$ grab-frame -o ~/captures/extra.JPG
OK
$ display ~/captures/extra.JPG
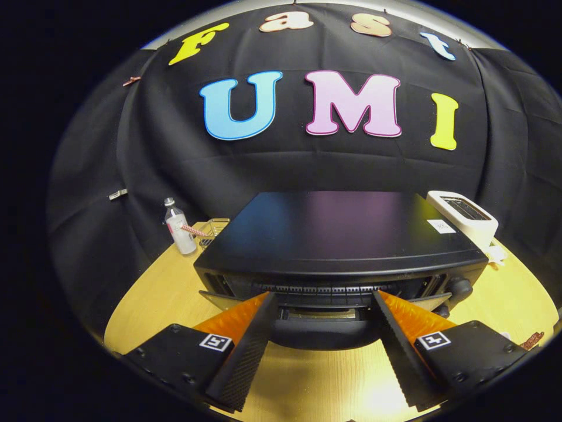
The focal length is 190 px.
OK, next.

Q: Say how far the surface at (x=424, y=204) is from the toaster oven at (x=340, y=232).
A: 6.9 inches.
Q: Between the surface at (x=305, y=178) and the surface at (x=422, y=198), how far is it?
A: 18.1 inches.
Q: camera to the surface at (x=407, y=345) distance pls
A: 2.1 inches.
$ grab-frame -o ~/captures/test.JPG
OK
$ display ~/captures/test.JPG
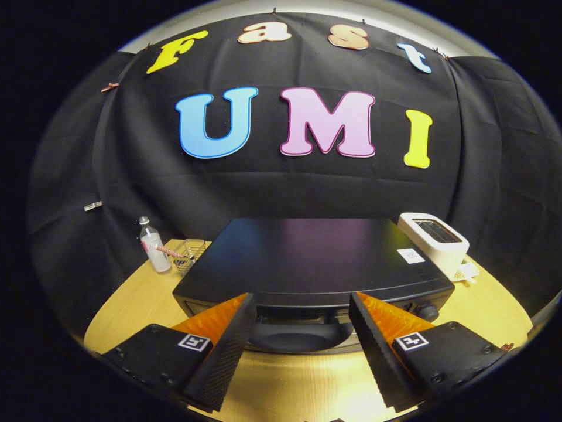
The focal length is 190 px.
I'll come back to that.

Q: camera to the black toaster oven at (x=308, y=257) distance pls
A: 8.7 inches.
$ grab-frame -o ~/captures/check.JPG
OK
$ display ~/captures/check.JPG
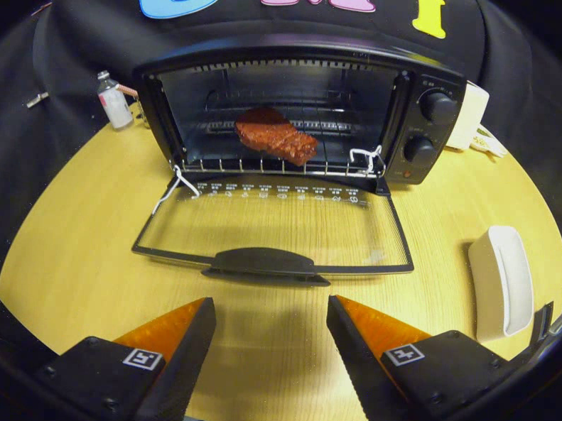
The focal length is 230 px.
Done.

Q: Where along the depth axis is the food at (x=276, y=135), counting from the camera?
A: 8.6 inches.
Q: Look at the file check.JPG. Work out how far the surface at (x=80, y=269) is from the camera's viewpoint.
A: 7.9 inches.
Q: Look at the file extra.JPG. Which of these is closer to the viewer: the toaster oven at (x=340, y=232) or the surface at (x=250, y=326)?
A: The surface at (x=250, y=326).
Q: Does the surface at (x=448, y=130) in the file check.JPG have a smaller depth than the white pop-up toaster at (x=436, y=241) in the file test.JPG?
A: Yes.
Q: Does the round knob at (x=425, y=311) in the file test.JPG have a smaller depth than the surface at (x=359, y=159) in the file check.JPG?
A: Yes.
